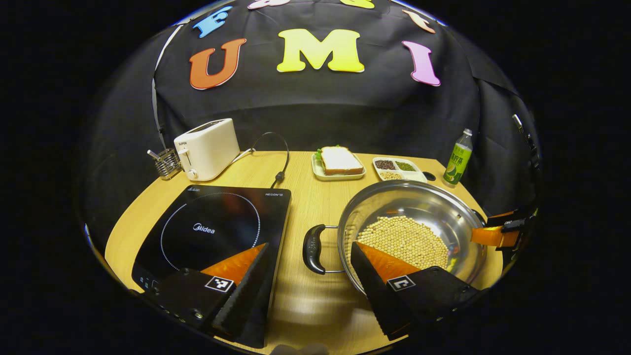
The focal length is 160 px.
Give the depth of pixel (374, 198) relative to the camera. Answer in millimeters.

The camera is 244 mm from pixel (374, 198).

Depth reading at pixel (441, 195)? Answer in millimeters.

I'd say 223 mm.

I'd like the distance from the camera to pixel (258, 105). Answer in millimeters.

Roughly 516 mm.

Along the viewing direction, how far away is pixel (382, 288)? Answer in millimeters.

Somewhere near 67 mm.

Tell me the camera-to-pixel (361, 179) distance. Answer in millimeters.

About 398 mm.

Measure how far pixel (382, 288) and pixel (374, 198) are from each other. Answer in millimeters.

That's roughly 191 mm.

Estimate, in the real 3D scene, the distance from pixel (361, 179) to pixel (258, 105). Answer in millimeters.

483 mm

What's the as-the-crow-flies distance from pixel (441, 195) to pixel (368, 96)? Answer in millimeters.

It's about 473 mm.

